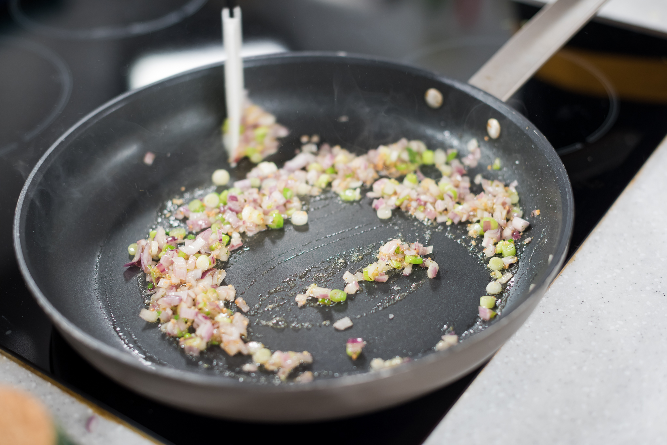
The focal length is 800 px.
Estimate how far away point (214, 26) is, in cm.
62.5
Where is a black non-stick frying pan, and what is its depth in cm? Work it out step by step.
Pixel: (290, 257)
Endpoints: (18, 241), (570, 229)
Apparent size = sqrt((570 - 18)**2 + (241 - 229)**2) = 552 px
Physical size ~ 30.6 cm
Distance from the camera = focal length * physical size / apparent size = 800 * 30.6 / 552 = 44.3 cm
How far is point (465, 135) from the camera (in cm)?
50.6
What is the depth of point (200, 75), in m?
0.50
